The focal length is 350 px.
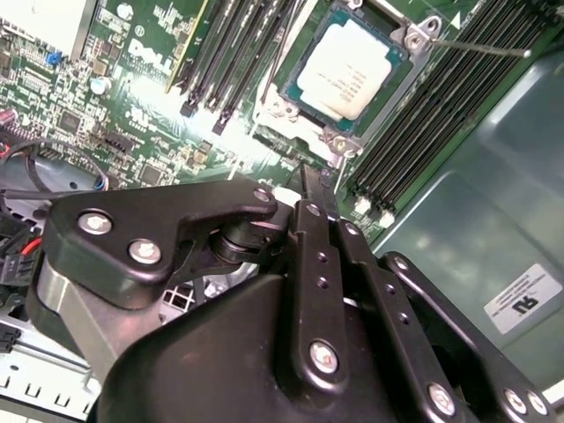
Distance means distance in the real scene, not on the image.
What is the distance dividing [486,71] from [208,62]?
0.528ft

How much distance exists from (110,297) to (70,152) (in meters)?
0.20

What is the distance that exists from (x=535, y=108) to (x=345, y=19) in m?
0.12

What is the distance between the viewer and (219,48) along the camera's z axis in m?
0.20

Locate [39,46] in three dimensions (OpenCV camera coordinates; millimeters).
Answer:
(-140, -94, 199)

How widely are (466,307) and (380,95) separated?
0.13 metres

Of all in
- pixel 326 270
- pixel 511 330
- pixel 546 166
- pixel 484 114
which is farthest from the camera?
pixel 484 114

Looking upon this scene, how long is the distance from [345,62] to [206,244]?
5.45 inches

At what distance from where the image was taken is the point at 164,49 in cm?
19.9

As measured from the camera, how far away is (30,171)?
231mm

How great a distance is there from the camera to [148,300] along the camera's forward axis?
0.07 m

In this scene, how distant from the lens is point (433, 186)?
9.16 inches

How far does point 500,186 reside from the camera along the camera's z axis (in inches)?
7.16

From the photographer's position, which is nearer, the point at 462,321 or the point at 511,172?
the point at 462,321

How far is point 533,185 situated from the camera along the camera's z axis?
164 millimetres

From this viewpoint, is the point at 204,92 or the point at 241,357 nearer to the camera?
the point at 241,357

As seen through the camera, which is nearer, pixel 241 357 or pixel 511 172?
pixel 241 357

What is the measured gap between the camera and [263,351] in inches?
2.61

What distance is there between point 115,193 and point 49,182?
21.6cm

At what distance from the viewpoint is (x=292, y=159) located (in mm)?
231

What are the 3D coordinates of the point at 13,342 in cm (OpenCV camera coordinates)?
(-15.0, 7.5, 19.4)

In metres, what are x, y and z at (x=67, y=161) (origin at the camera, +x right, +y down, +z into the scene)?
(-0.144, -0.032, 0.234)

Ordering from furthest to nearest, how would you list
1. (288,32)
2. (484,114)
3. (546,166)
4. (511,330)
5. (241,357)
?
1. (484,114)
2. (288,32)
3. (546,166)
4. (511,330)
5. (241,357)
